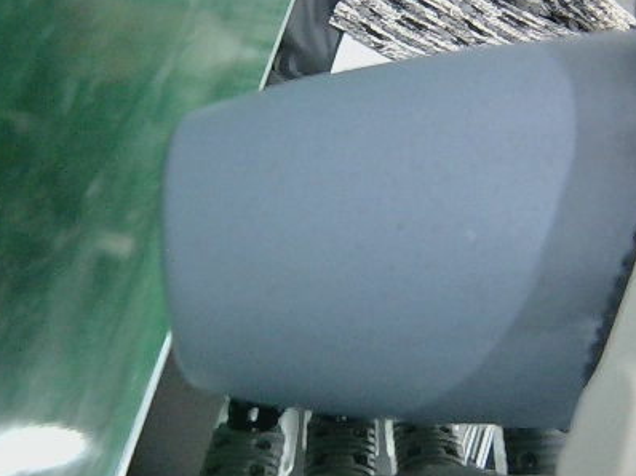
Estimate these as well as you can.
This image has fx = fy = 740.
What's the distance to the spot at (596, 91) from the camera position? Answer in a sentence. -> That's 4.1 in.
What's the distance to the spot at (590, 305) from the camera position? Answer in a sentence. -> That's 4.1 in.
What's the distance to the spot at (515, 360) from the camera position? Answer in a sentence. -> That's 4.4 in.
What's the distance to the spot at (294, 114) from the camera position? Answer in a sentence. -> That's 4.8 in.
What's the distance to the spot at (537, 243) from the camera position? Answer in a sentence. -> That's 4.1 in.
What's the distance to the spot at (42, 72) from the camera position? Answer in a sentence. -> That's 7.1 in.
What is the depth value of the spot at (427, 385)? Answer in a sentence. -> I'd say 4.9 in.
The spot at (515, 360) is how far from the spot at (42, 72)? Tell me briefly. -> Around 5.1 in, point to point.
